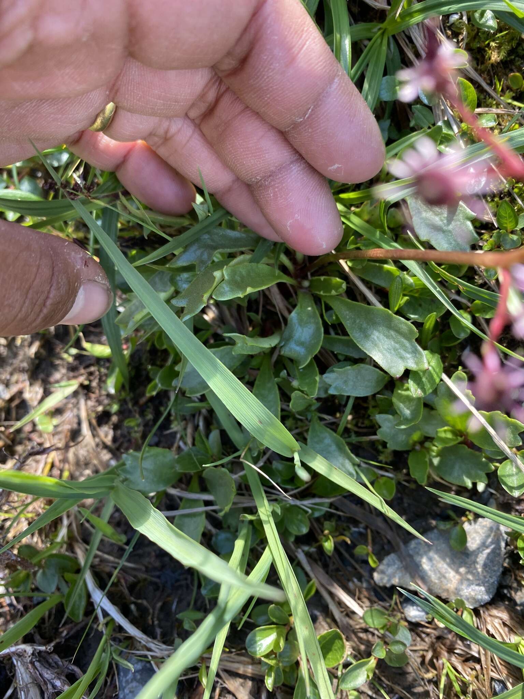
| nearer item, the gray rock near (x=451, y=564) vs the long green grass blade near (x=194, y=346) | The long green grass blade. |
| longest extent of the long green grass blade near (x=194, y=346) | 3.3 inches. |
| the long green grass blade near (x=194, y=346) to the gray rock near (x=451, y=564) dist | 3.6 inches. |
